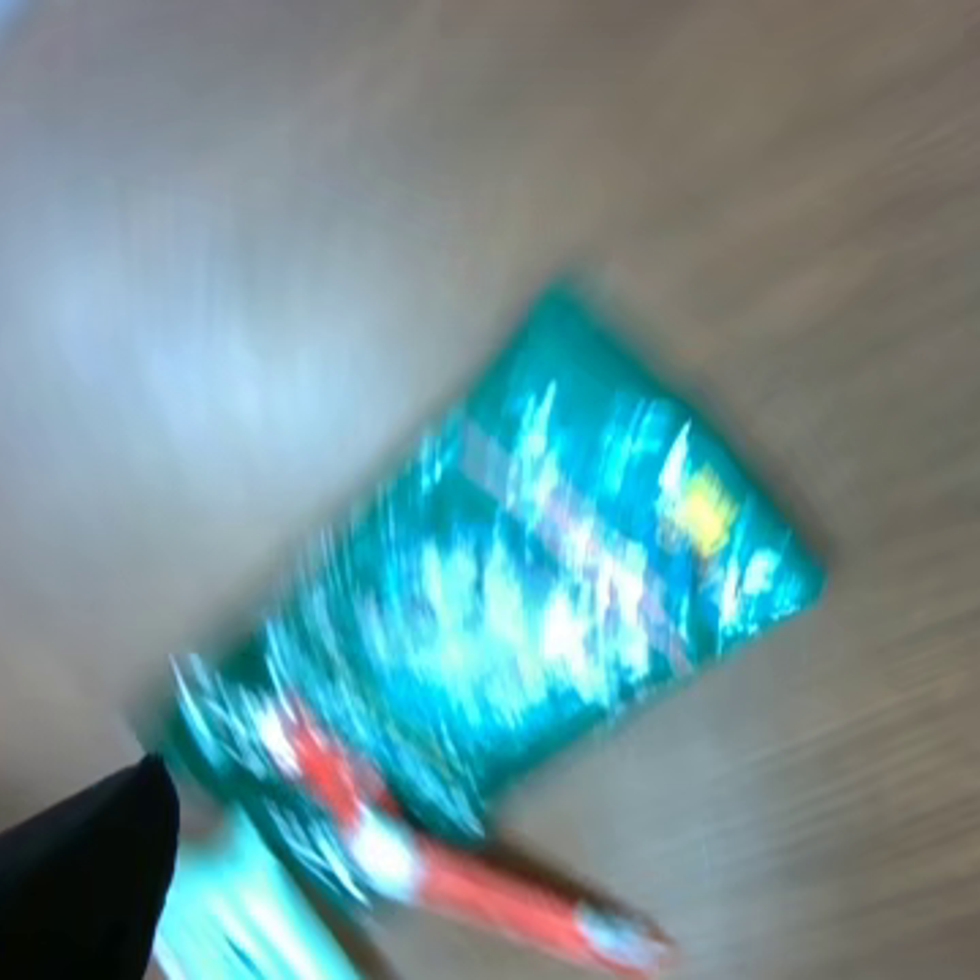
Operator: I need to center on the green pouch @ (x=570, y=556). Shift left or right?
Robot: Left, I think.
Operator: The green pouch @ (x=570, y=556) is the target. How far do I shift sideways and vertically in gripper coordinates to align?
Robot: Go 0.015 metres left and 0.091 metres down.
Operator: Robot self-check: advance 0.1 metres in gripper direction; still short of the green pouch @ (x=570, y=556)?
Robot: Yep.
